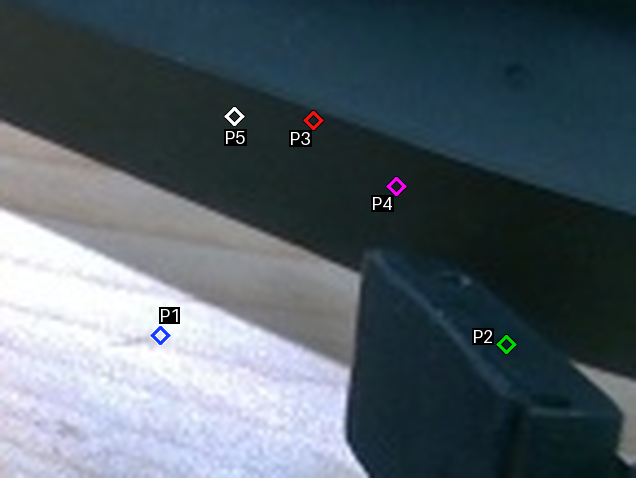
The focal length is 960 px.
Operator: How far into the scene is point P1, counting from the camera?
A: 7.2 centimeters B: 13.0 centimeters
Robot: B
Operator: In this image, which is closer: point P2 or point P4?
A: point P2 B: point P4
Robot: A
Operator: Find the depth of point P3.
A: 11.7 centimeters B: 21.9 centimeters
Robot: A
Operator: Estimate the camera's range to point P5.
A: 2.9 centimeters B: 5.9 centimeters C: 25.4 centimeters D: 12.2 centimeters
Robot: D
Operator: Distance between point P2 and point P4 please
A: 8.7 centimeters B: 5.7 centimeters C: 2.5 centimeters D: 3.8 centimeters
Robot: D
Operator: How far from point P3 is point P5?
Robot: 1.1 centimeters
